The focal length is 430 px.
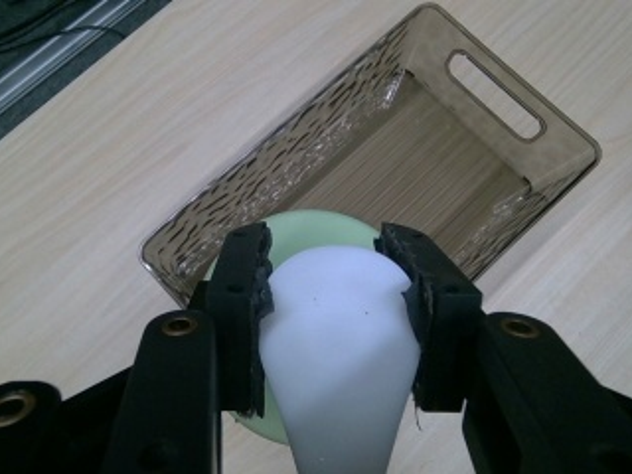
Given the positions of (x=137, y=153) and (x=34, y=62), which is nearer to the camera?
(x=137, y=153)

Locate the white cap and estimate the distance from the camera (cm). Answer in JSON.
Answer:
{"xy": [338, 334], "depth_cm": 8.3}

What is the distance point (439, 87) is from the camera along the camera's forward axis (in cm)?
35.7

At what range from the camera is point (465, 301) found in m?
0.08

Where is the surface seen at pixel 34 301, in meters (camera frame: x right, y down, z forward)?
(-0.225, 0.051, 0.326)

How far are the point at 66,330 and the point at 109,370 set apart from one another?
0.05 metres

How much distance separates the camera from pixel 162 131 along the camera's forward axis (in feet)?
1.18

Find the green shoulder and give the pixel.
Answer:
(311, 228)

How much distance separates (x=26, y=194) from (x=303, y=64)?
0.858ft

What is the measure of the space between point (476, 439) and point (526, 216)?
0.813 feet

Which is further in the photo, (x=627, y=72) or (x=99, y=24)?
(x=99, y=24)

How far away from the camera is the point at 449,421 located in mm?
318

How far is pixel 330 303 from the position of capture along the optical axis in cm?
8.9

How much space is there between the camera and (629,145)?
368 mm

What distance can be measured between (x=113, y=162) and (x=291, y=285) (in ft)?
1.03

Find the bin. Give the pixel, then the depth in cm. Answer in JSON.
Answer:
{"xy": [563, 133], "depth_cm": 29.4}

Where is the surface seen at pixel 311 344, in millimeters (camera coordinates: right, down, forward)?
(-1, 21, 83)

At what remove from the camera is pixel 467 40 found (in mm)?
297

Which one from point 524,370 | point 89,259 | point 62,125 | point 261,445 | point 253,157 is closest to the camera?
point 524,370

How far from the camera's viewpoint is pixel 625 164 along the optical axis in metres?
0.36
